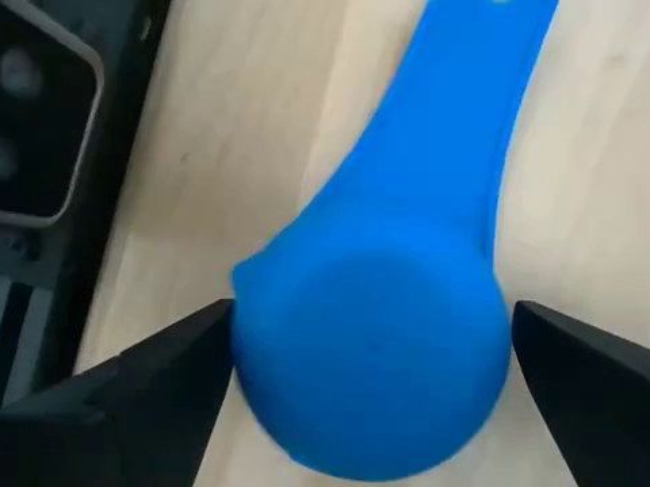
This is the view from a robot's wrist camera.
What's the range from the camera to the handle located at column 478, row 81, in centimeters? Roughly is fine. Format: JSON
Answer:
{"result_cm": 11}
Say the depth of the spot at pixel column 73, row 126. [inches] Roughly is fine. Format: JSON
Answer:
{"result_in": 4}
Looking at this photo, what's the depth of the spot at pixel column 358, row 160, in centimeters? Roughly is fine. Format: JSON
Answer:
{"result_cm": 12}
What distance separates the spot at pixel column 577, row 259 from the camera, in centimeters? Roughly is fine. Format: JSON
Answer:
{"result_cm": 11}
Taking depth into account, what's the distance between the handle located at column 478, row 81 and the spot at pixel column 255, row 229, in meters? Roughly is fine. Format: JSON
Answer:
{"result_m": 0.07}
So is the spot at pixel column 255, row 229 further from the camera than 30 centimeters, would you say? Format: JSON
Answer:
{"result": false}
